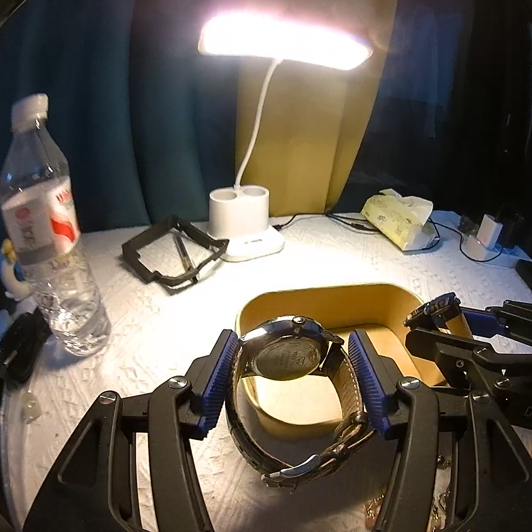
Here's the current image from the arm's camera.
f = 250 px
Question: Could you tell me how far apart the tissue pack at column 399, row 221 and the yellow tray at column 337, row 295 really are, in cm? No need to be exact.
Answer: Looks like 23 cm.

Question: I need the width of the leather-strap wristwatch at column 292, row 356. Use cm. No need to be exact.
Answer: Maybe 3 cm.

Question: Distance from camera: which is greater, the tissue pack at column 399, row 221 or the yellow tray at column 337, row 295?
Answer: That would be the tissue pack.

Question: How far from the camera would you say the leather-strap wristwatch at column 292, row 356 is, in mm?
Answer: It's 113 mm away.

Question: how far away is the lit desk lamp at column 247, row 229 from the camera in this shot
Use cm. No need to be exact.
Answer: Roughly 36 cm from the viewpoint.

